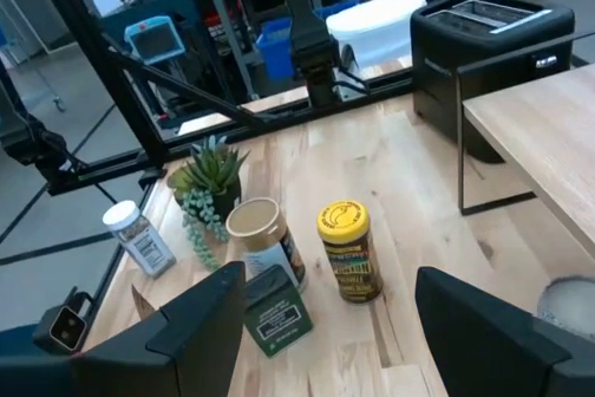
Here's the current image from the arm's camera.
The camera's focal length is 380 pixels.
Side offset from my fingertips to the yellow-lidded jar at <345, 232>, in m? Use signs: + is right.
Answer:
0.031
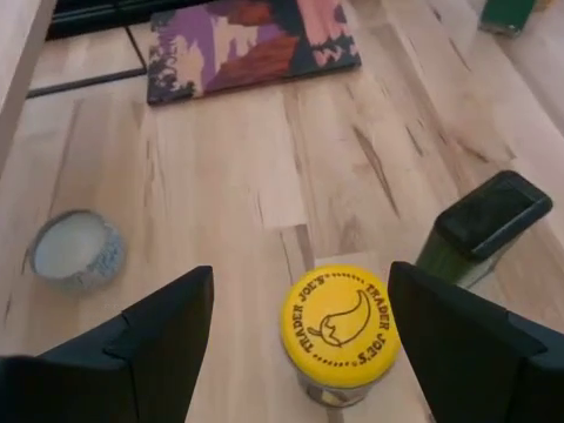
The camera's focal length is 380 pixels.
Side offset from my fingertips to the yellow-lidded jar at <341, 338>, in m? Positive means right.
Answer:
0.016
